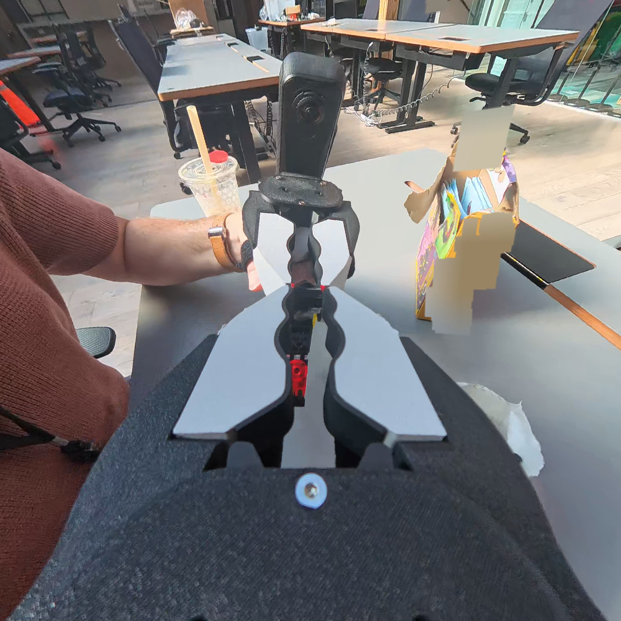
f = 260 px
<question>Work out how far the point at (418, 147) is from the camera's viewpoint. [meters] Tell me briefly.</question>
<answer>Roughly 2.51 m.</answer>
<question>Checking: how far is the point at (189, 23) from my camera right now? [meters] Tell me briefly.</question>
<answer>The camera is 4.36 m from the point at (189, 23).</answer>
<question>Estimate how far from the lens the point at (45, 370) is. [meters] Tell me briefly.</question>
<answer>Depth: 0.25 m.</answer>
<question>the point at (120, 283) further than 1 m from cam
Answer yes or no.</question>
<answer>yes</answer>
